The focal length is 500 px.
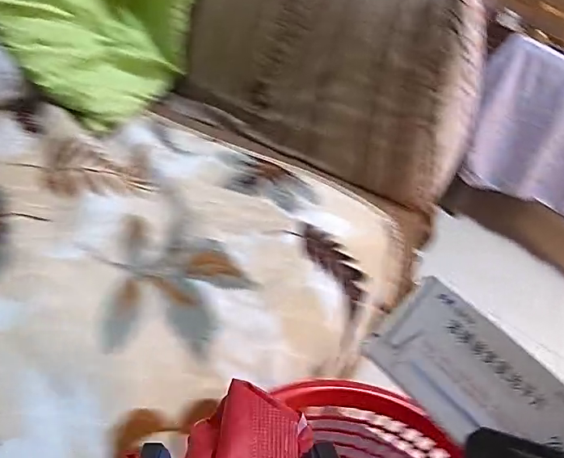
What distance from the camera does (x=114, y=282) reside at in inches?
14.02

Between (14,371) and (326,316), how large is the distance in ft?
0.850

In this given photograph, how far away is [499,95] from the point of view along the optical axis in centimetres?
164.9

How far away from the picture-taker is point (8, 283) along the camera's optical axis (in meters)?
0.324

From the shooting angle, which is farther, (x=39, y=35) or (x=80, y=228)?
(x=39, y=35)

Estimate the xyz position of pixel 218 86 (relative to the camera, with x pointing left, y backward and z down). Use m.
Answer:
(0.094, -0.748, -0.225)

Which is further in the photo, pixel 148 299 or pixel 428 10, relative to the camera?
pixel 428 10

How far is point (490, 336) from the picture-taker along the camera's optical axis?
19.6cm

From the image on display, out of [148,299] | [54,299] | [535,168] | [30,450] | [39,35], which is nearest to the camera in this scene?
[30,450]

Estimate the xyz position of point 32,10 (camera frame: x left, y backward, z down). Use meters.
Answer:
(0.346, -0.613, -0.338)

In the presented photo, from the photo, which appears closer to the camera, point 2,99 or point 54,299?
point 54,299

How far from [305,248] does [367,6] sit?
0.363 metres

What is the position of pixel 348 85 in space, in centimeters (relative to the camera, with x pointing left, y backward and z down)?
(-8.9, -63.5, -19.2)

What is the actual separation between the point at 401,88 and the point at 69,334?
483 millimetres

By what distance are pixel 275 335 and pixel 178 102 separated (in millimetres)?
510

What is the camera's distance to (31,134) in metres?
0.568

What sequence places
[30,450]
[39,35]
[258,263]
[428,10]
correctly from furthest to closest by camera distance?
[39,35], [428,10], [258,263], [30,450]

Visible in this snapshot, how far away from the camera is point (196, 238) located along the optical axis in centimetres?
43.4

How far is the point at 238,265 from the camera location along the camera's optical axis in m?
0.419

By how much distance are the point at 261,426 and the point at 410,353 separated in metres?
0.122

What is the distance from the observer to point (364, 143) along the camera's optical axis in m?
0.631

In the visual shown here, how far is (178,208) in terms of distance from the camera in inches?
18.63

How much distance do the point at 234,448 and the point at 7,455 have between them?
18.7cm
